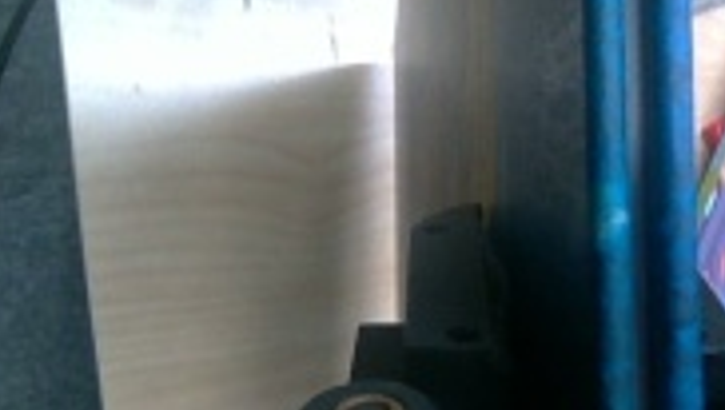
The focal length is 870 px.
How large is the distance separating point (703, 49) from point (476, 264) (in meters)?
0.391

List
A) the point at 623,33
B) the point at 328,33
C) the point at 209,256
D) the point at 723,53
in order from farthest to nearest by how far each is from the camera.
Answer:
the point at 723,53
the point at 328,33
the point at 209,256
the point at 623,33

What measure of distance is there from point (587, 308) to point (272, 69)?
1.005 feet

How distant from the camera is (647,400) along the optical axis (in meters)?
0.065

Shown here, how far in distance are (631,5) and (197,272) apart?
0.962ft

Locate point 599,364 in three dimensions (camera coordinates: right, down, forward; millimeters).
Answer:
(19, 12, 65)

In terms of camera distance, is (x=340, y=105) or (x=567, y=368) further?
(x=340, y=105)

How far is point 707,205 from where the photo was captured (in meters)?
0.413

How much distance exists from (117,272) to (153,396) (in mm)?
49

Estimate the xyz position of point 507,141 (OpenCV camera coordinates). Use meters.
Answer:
(0.017, -0.007, 0.097)

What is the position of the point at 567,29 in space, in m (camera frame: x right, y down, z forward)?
(0.018, -0.015, 0.073)

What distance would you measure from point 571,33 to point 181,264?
28.8cm

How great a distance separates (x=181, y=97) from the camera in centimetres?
34.8

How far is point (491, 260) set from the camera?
0.352ft

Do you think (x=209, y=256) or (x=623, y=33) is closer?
(x=623, y=33)

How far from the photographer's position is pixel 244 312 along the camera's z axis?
1.151ft

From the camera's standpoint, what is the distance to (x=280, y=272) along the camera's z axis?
357mm

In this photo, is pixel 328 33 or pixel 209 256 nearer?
pixel 209 256

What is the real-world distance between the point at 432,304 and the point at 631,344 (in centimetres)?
3.0

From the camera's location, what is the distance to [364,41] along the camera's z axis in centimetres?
37.6

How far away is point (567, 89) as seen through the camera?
0.073 metres

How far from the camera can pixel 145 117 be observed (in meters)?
0.343

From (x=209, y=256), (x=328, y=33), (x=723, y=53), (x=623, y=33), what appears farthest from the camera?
(x=723, y=53)
